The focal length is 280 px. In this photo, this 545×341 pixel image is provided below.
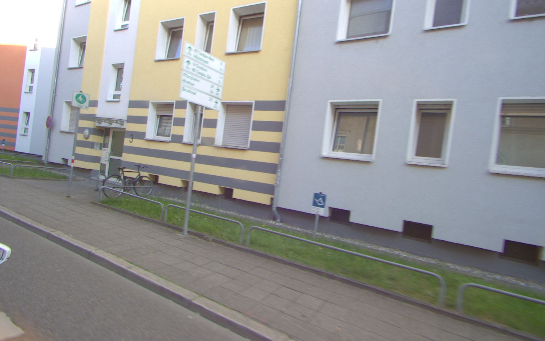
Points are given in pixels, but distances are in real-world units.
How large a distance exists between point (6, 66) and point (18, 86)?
207cm

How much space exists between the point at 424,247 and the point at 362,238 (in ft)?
4.20

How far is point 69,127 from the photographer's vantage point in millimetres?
12992

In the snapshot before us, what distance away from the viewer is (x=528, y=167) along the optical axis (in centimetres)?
537

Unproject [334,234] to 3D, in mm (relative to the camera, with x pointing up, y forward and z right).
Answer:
(-1316, 6879, 1494)

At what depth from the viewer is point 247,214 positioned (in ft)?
26.7

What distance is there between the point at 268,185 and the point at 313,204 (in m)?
1.37

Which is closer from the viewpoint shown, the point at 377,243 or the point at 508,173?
the point at 508,173

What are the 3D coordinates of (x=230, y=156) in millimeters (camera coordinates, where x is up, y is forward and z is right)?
(624, 8379, -1277)

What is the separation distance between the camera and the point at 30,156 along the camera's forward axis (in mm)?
16627

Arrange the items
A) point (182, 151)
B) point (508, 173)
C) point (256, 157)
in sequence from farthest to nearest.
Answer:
point (182, 151) → point (256, 157) → point (508, 173)

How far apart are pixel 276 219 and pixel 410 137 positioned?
385 cm

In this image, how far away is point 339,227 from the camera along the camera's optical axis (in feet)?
22.5

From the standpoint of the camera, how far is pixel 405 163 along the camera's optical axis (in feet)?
19.8

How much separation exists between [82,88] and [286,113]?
10.1 metres

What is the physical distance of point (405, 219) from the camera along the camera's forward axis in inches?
236

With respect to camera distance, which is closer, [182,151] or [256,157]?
[256,157]

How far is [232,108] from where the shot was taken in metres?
8.76

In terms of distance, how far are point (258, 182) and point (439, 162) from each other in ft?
14.5

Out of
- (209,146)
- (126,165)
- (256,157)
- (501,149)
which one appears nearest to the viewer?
(501,149)

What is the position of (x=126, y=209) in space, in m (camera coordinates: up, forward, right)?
(-0.74, 6.95, -3.65)

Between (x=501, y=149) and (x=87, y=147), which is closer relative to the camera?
(x=501, y=149)

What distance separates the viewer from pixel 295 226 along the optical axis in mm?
6699
